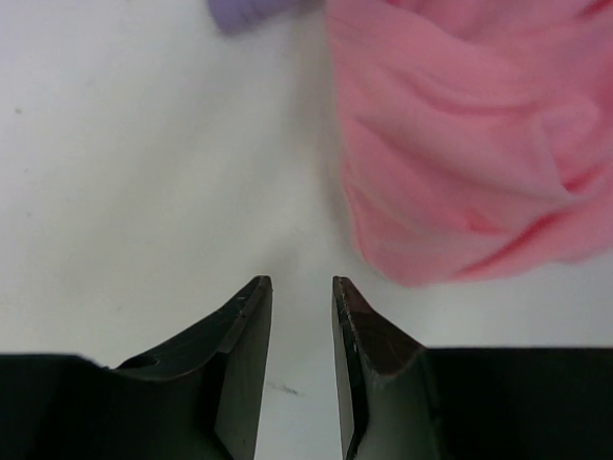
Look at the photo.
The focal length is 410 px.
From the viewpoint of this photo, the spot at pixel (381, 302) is 20.0 centimeters away.
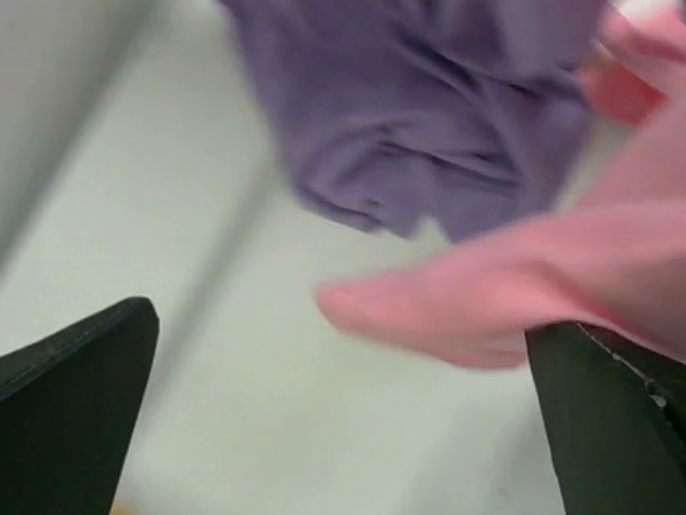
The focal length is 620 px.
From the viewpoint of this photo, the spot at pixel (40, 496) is 10.0 centimeters away.
